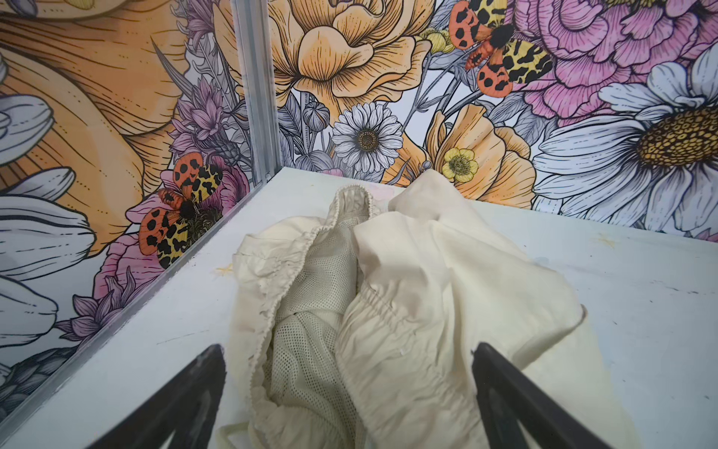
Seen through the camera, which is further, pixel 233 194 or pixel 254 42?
pixel 233 194

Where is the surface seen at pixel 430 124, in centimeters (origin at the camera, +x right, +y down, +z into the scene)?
(13.3, -14.4, 42.1)

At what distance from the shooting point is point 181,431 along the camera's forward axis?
0.246 feet

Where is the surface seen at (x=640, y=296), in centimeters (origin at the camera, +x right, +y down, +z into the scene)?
(32.9, 8.5, 28.6)

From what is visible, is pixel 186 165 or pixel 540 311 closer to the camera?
pixel 540 311

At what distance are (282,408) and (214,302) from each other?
0.14m

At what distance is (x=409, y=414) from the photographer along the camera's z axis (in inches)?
4.31

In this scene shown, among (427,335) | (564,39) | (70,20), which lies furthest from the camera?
(564,39)

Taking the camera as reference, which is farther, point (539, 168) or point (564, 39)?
point (539, 168)

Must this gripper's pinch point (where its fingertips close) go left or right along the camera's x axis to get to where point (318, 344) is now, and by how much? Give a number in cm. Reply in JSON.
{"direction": "left", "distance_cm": 2.0}

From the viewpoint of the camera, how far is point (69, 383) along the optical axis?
0.602 feet

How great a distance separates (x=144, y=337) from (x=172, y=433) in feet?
0.65

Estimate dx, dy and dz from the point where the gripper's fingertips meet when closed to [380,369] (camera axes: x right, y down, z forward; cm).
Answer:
(1.5, 1.9, 3.0)

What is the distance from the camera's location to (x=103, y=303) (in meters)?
0.26

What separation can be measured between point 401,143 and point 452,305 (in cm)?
35.0

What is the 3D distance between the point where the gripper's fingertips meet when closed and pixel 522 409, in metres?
0.05

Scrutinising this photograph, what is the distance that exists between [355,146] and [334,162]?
53 mm

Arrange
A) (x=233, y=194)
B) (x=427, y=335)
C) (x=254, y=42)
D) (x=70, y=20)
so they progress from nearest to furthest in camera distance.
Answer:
(x=427, y=335) → (x=70, y=20) → (x=254, y=42) → (x=233, y=194)

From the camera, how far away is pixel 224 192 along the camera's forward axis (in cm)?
41.8

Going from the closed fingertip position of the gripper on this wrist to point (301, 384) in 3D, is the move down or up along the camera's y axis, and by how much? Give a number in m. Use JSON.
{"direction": "down", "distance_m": 0.044}

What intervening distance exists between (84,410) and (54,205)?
0.499 feet

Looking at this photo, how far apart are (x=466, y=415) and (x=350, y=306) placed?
78 millimetres

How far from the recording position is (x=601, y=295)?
0.28m

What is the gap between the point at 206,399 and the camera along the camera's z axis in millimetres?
83

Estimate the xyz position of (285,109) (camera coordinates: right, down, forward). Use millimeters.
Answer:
(-121, -186, 467)

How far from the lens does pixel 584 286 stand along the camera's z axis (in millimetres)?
293

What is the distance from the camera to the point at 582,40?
0.33 meters
